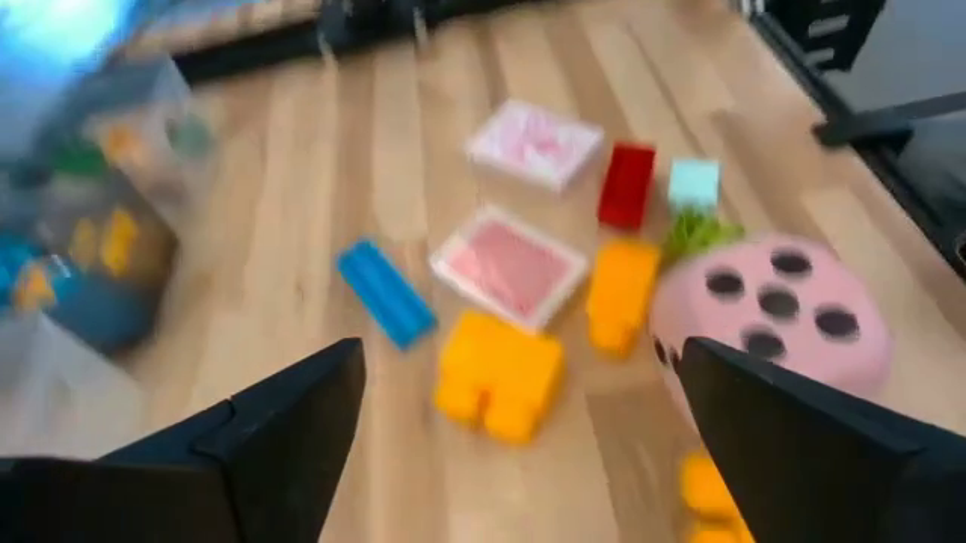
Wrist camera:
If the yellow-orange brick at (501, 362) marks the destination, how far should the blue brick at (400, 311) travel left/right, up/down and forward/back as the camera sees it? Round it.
Right 0.07 metres; down 0.02 metres; back 0.06 metres.
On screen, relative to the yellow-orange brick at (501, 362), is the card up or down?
Up.
